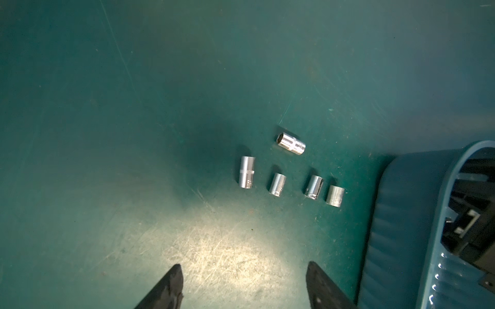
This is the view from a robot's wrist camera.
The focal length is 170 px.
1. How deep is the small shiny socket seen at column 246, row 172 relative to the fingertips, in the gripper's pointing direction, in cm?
6.2
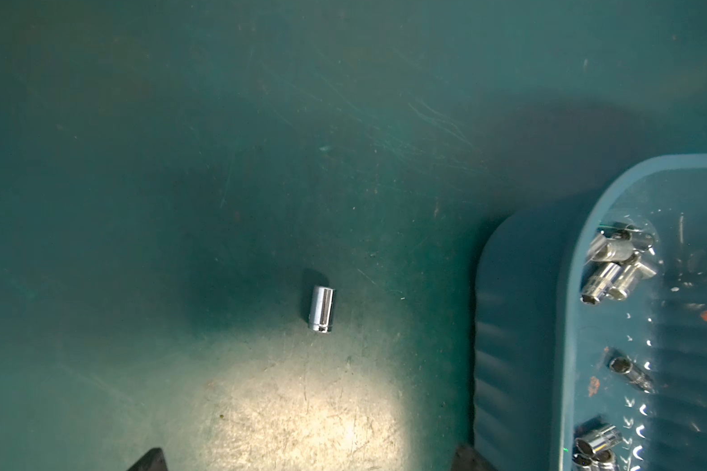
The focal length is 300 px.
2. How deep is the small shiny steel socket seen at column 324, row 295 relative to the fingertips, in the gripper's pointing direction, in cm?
6.3
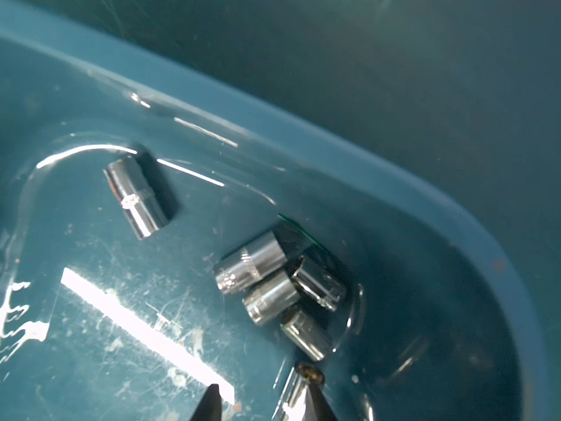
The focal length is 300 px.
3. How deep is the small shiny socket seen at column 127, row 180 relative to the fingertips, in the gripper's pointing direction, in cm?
3.6
